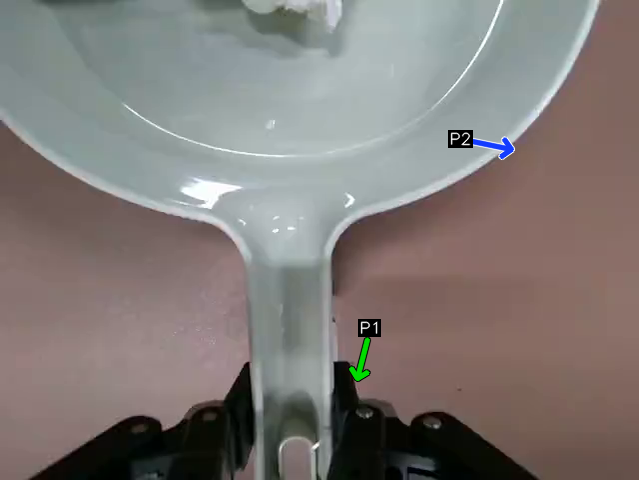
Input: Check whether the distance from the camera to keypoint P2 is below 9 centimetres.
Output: nope
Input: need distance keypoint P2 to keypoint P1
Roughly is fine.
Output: 17 centimetres
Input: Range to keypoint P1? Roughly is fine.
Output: 26 centimetres
